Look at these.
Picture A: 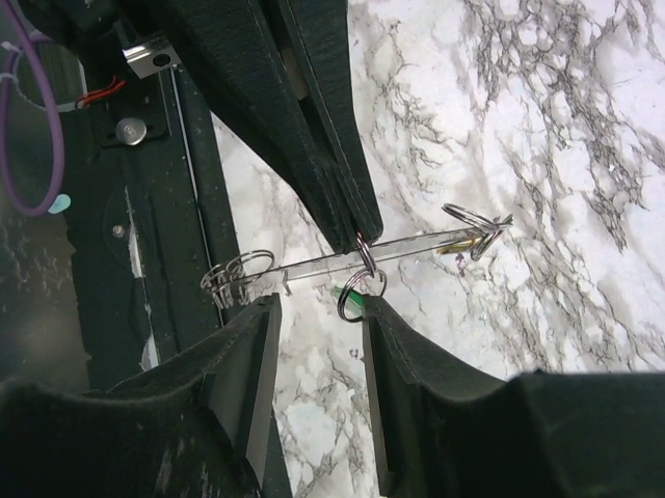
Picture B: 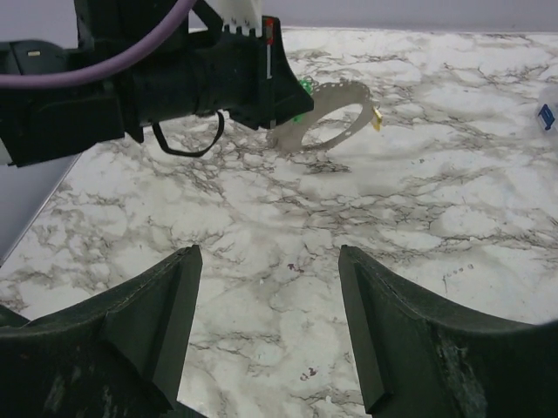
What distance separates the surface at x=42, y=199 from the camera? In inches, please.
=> 27.8 inches
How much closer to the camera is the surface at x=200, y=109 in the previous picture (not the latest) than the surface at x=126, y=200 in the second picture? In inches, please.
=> 7.4 inches
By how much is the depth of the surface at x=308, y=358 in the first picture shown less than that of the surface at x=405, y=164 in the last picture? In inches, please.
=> 4.8 inches
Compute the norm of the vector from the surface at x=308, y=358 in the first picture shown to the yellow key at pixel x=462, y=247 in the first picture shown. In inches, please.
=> 7.3 inches
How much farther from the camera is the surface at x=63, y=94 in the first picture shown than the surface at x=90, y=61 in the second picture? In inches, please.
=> 6.9 inches
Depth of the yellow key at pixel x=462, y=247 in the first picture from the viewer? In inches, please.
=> 15.9 inches
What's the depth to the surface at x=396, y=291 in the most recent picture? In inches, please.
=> 3.6 inches
